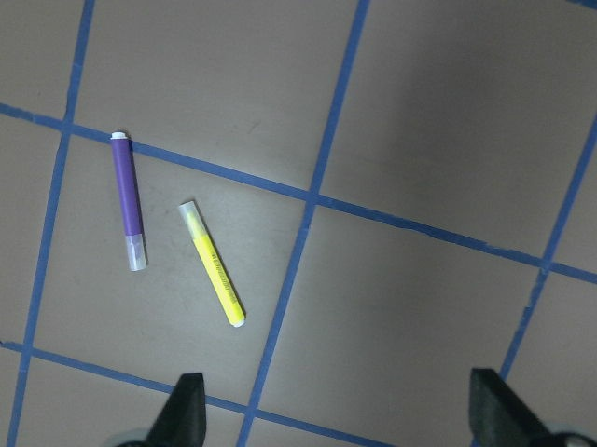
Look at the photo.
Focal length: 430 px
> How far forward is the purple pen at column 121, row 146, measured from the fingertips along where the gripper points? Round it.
0.25 metres
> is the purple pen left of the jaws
yes
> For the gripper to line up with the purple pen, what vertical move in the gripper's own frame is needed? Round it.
up: 0.10 metres
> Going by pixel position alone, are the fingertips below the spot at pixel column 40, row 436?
no
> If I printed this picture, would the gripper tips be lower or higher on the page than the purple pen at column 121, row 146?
lower
